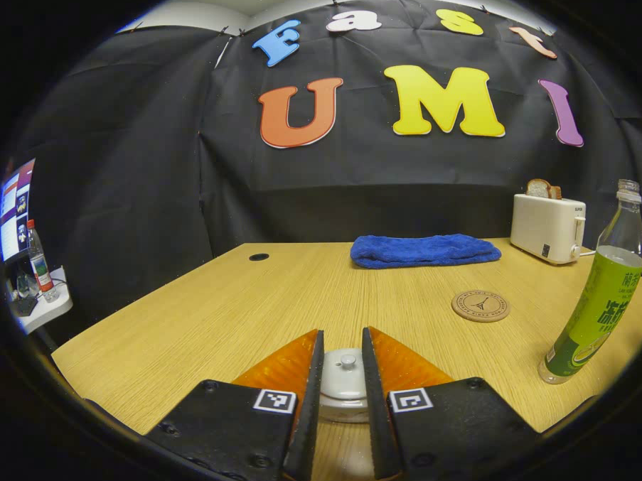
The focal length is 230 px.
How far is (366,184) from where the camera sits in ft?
1.955

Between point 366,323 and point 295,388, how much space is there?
0.677ft

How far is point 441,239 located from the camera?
49.4 cm

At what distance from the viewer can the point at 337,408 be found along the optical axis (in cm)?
8.3

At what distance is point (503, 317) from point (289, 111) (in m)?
0.818

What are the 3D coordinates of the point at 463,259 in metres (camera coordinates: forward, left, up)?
(0.400, -0.291, -0.046)

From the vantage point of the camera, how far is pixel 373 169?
0.584 meters

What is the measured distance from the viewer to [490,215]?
1.629 feet

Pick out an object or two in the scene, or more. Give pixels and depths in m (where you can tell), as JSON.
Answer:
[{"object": "round cork coaster", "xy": [481, 305], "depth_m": 0.242}, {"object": "white toaster", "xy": [547, 229]}, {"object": "wooden table", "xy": [227, 313], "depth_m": 0.311}, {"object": "folded blue towel", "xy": [423, 250], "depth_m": 0.462}, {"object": "uncapped clear bottle", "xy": [597, 307]}, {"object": "small white teapot", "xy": [343, 384], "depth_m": 0.093}]

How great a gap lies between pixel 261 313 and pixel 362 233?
419 millimetres

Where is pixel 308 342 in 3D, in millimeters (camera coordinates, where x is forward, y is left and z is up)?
(127, 9, -71)

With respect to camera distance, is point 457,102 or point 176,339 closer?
point 176,339

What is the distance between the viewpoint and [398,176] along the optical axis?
56.1cm

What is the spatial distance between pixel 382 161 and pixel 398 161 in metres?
0.045

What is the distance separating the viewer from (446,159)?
0.502 m

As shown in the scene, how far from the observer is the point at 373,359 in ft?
0.329

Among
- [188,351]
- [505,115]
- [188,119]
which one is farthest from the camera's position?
[188,119]

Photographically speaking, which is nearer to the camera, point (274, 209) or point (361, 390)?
point (361, 390)
